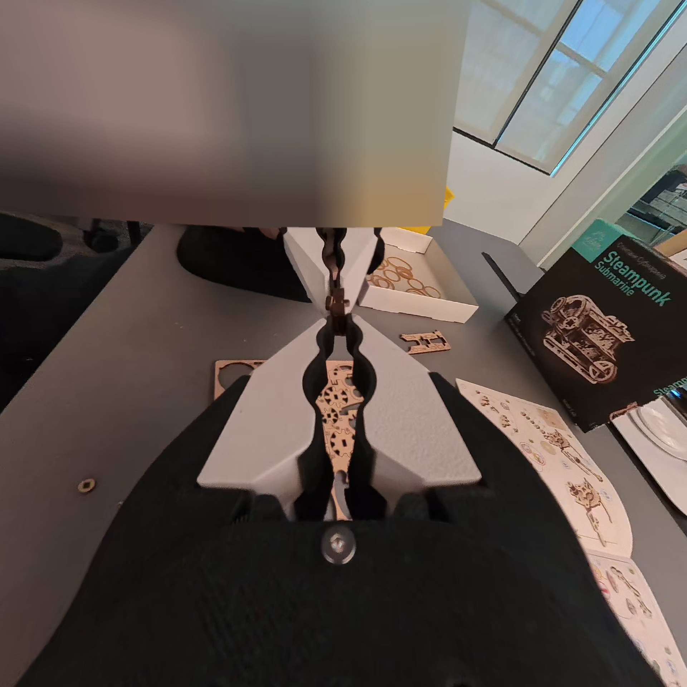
Which one is less deep in the scene, the plywood offcut seen at (427, 342) or point (644, 150)?
Answer: The plywood offcut seen at (427, 342)
How long would a straight line from point (41, 232) to the plywood offcut seen at (427, 342) be (centimeters)?
Answer: 55 centimeters
How far back from the lens is point (41, 232) (centimeters)?
Answer: 40 centimeters
Point (598, 408) or point (651, 148), farther from camera?
Answer: Point (651, 148)
Ranking point (491, 89) and point (456, 205) by distance from the camera, which comes out farther?
Answer: Point (456, 205)
